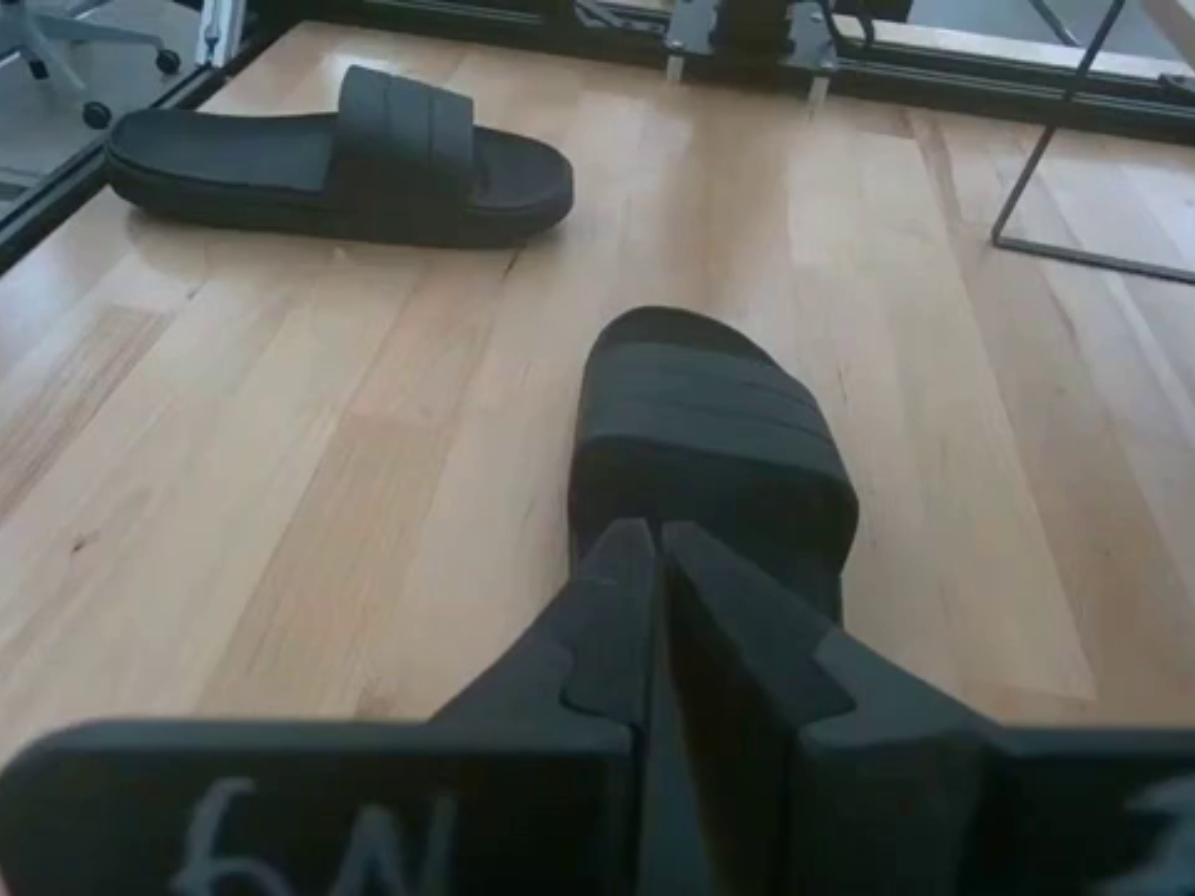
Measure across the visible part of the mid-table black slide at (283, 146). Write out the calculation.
Real span ≈ 23.4 cm
Endpoints: (112, 131), (571, 173)
Span in the image = √((571 - 112)² + (173 - 131)²) = 461 px
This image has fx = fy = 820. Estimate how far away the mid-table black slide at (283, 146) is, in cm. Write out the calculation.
Depth = focal length · real span / span in the image = 820 · 23.4 / 461 = 41.6 cm
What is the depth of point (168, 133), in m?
0.415
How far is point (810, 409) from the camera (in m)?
0.276
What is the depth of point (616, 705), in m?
0.061
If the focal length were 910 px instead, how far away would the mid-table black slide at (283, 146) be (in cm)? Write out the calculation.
Depth = focal length · real span / span in the image = 910 · 23.4 / 461 = 46.2 cm
